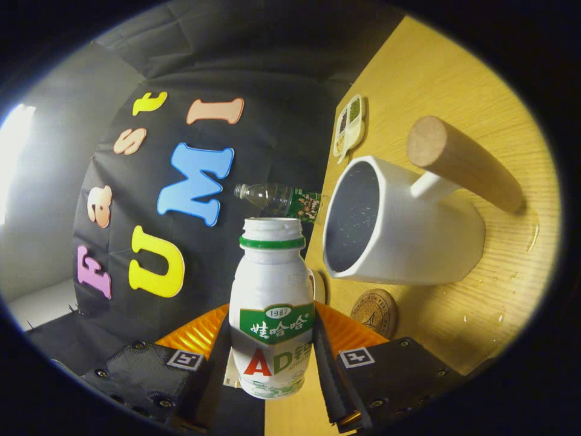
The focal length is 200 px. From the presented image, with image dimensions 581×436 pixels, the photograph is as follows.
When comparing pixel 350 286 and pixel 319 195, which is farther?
pixel 319 195

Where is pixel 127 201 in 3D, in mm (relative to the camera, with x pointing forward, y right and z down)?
(713, -775, -100)

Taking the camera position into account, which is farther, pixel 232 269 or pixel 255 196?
pixel 232 269

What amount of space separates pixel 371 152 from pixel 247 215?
0.543m

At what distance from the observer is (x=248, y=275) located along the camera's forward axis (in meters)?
0.100

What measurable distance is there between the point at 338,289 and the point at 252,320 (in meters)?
0.208

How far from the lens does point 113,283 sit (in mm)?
656

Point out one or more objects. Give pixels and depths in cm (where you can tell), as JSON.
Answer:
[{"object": "small divided dish", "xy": [348, 127], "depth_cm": 43.7}, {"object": "round wooden coaster", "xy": [375, 312], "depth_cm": 15.1}, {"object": "clear plastic bottle", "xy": [278, 200]}, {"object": "white cup", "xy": [402, 242]}, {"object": "wooden table", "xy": [426, 72]}, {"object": "small white bottle", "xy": [272, 284], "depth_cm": 9.6}]

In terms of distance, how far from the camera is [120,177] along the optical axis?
721 millimetres

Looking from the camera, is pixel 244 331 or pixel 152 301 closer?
pixel 244 331

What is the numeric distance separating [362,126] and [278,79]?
2.630 feet

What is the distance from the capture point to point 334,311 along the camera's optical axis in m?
0.118

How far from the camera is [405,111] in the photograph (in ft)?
0.635

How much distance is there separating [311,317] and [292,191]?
0.273 metres

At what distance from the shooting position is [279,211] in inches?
13.77

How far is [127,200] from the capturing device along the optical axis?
0.714 meters

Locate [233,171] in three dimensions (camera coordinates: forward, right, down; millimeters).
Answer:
(759, -228, -220)

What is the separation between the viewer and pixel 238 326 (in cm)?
9.4
